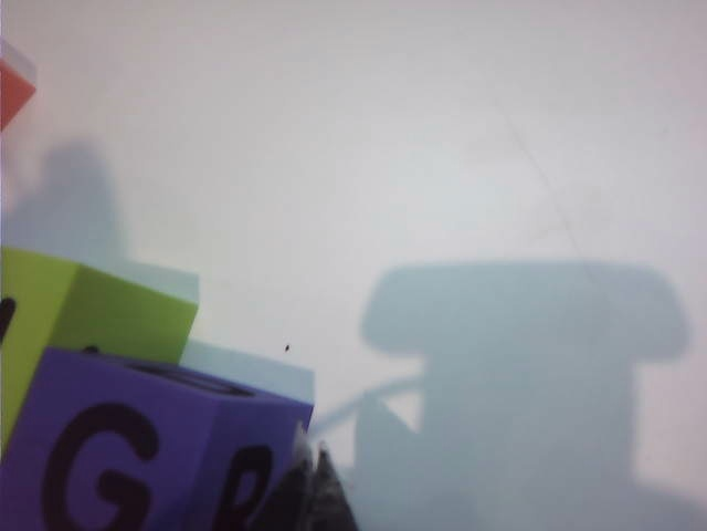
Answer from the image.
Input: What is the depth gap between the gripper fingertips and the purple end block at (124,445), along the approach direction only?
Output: 0.007 meters
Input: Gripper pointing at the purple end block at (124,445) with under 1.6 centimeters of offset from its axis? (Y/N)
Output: N
